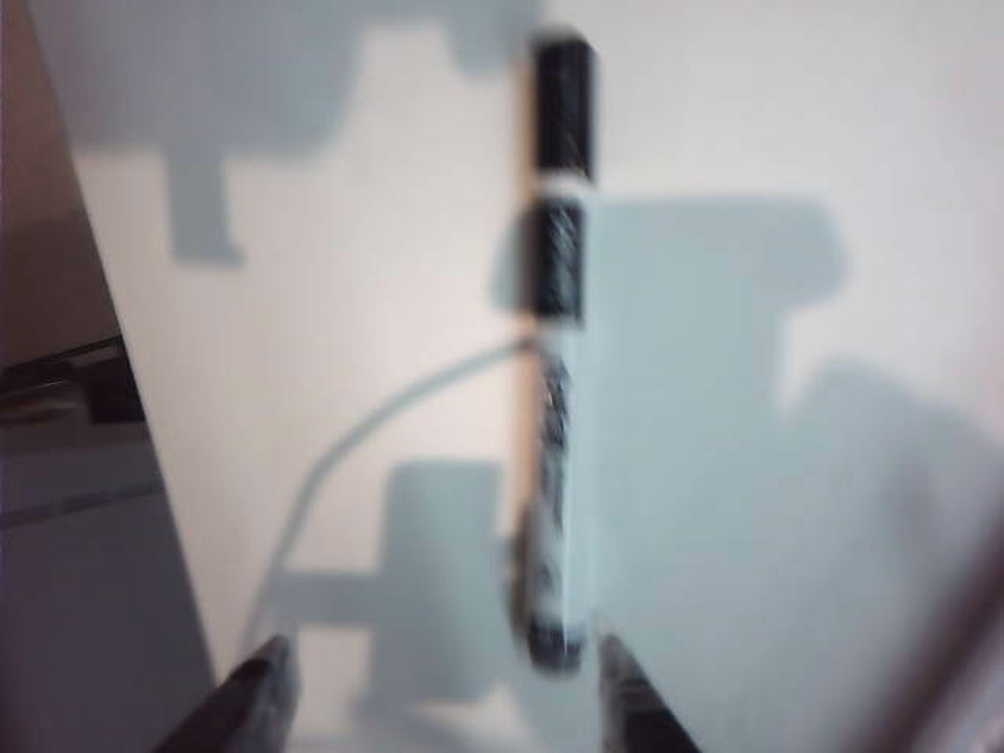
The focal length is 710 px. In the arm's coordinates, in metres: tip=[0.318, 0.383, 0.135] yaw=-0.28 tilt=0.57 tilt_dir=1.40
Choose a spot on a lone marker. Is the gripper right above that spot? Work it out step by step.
Lone marker: pixel (552, 361)
Spot straight below the gripper: (504, 523)
Offset right in the image: about 0.012 m
Offset up in the image: about 0.042 m
Image right, in the arm's axes = (cos(yaw), sin(yaw)) = (cos(-0.28), sin(-0.28)) = (0.961, -0.276)
Image up, in the arm's axes = (-sin(yaw), cos(yaw)) = (0.276, 0.961)
Move = offset right * image right + offset up * image up = 0.012 * (0.961, -0.276) + 0.042 * (0.276, 0.961) = (0.023, 0.037) m
New position = tip + move = (0.318, 0.383) + (0.023, 0.037) = (0.341, 0.420) m
Length of the move = sqrt(0.023^2 + 0.037^2) = 0.044 m
Lined up (within 0.02 m)? 0.044 >= 0.02, so no
